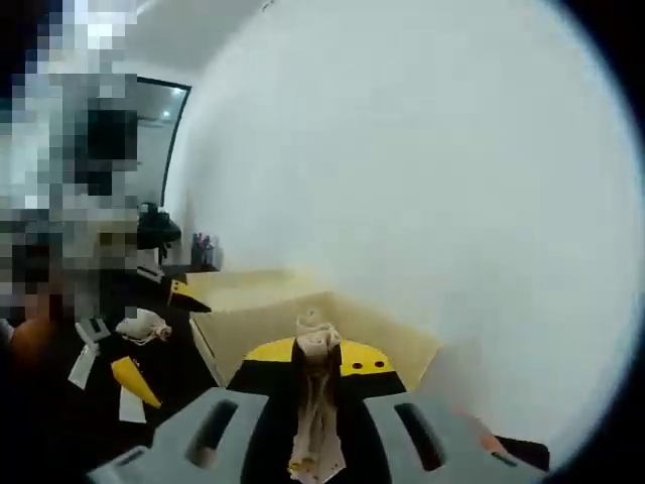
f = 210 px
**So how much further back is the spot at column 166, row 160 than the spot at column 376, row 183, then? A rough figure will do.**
62in

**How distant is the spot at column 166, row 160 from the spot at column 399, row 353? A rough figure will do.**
107in

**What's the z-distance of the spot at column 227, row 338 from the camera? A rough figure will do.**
10in

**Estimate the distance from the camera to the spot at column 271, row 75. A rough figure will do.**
21in

